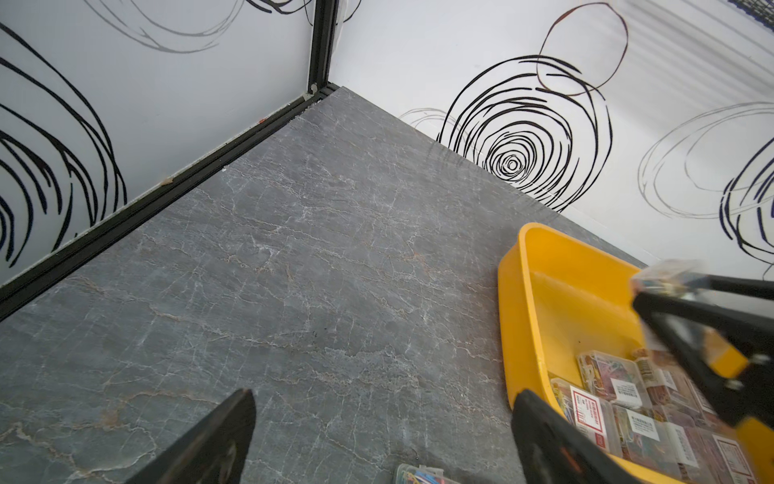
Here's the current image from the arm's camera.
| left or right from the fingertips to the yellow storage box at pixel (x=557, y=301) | right |
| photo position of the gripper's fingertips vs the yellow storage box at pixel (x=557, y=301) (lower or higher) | lower |
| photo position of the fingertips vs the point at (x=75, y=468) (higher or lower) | higher |
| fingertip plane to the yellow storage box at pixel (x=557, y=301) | 9.8 inches |
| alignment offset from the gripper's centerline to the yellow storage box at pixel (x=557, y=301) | right 9.8 inches and down 6.1 inches |
